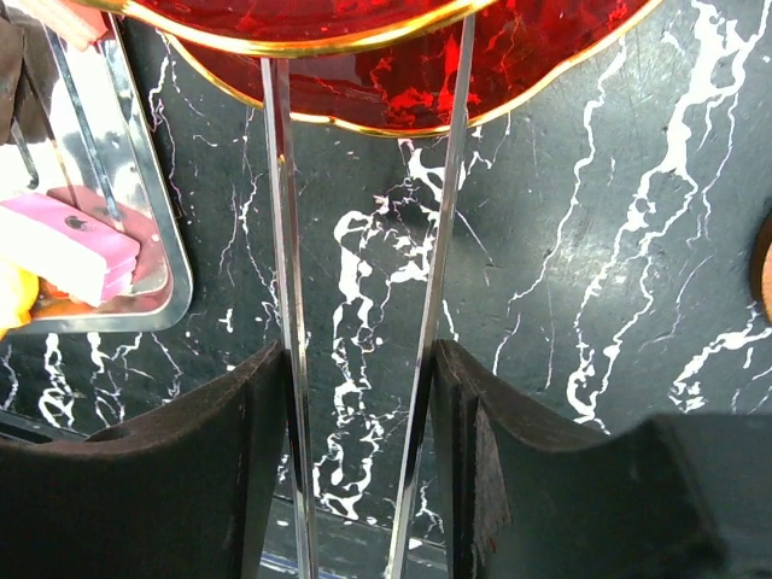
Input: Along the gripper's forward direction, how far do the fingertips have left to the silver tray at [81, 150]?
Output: Approx. 0.143m
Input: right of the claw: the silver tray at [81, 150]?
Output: No
